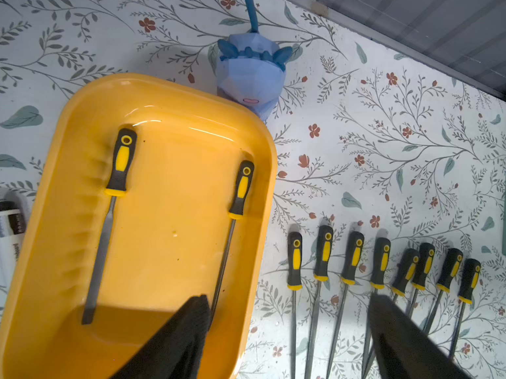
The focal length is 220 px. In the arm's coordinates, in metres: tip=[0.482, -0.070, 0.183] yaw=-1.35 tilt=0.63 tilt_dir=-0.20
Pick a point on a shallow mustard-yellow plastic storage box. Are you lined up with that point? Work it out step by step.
Shallow mustard-yellow plastic storage box: at (199, 132)
Where the gripper would land if lowered vertically: (252, 256)
Error right in the picture ~ -0.051 m
Error up in the picture ~ 0.116 m
Picture right, in the arm's axes = (cos(yaw), sin(yaw)) = (cos(-1.35), sin(-1.35)) = (0.219, -0.976)
Picture up, in the arm's axes = (-sin(yaw), cos(yaw)) = (0.976, 0.219)
Move = error right * picture right + error up * picture up = -0.051 * (0.219, -0.976) + 0.116 * (0.976, 0.219) = (0.102, 0.075) m
Goal = tip + move = (0.482, -0.070) + (0.102, 0.075) = (0.584, 0.005) m
Distance to move = sqrt(0.102**2 + 0.075**2) = 0.127 m
Lined up (within 0.02 m)? 0.127 >= 0.02, so no
